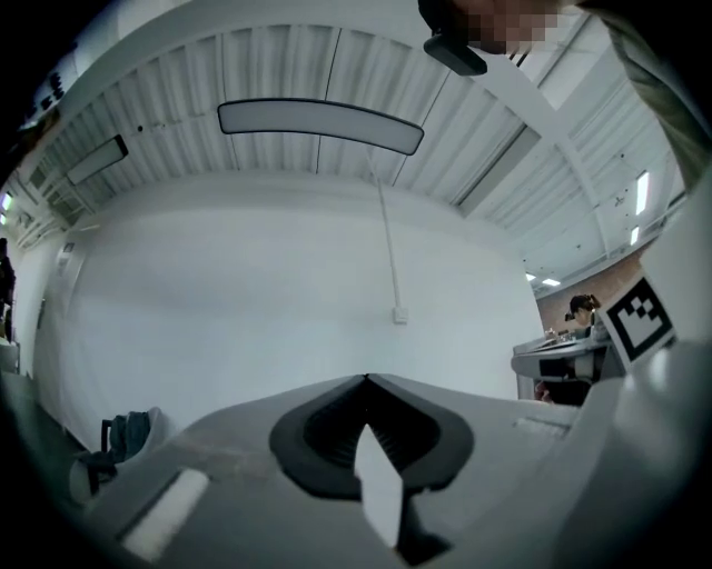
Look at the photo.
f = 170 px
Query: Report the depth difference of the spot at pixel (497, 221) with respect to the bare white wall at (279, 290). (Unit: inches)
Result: 37.3 inches
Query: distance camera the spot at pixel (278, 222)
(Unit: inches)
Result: 39.1 inches
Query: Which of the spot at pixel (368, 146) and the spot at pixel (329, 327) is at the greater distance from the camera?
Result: the spot at pixel (368, 146)
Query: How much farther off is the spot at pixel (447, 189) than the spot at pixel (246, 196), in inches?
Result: 16.7 inches
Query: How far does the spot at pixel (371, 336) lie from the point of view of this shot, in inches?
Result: 34.0 inches
